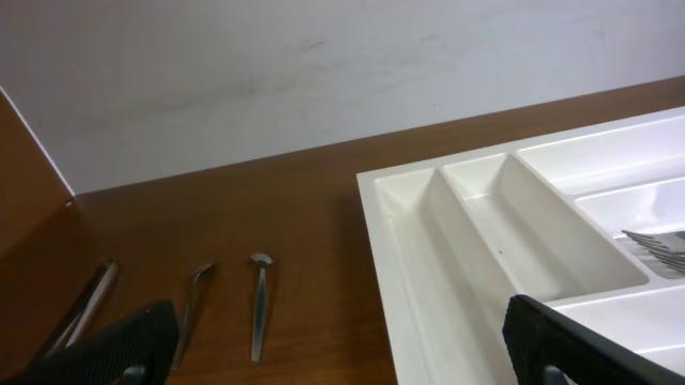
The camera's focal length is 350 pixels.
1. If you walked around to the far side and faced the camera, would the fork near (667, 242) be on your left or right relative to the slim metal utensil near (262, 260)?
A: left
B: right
A
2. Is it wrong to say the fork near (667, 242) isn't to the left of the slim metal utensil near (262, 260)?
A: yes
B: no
B
